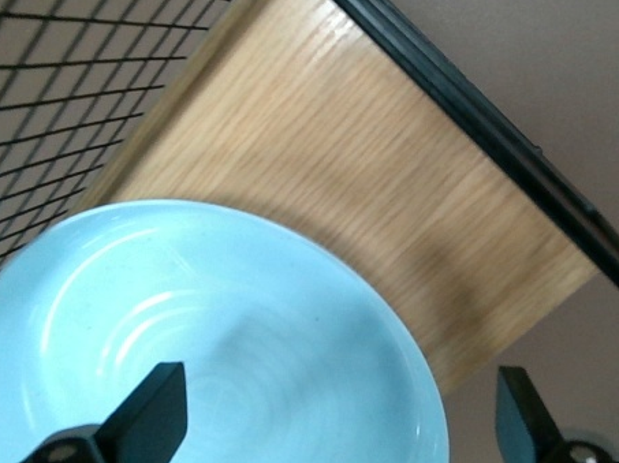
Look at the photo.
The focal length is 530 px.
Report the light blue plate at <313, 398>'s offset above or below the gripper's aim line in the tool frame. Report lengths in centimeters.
Go 2.4 centimeters down.
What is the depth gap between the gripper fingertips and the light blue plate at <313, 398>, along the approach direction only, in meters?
The light blue plate at <313, 398>: 0.032 meters.
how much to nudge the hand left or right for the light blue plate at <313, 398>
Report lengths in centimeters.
Best guess: 1.5 centimeters left.
